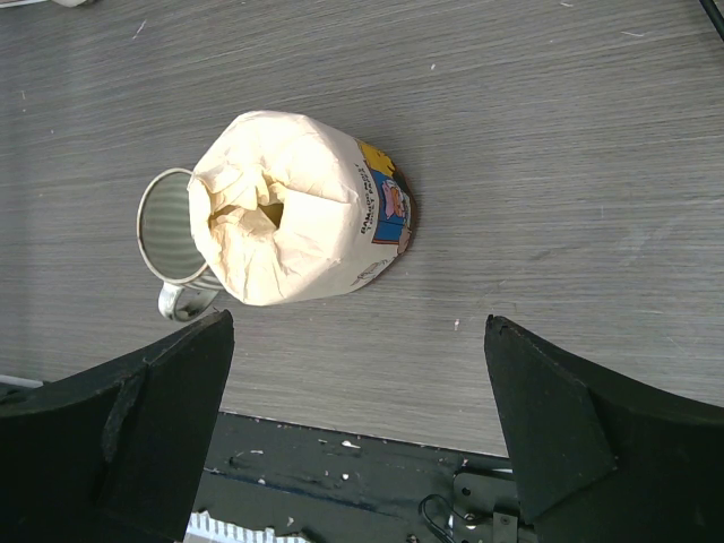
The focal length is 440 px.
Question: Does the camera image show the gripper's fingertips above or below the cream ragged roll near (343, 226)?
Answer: In the camera image, the gripper's fingertips are below the cream ragged roll near (343, 226).

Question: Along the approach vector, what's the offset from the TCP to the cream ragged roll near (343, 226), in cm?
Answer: Estimated 8.8 centimeters.

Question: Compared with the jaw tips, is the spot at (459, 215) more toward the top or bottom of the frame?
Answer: The spot at (459, 215) is nearer the top of the frame than the jaw tips.

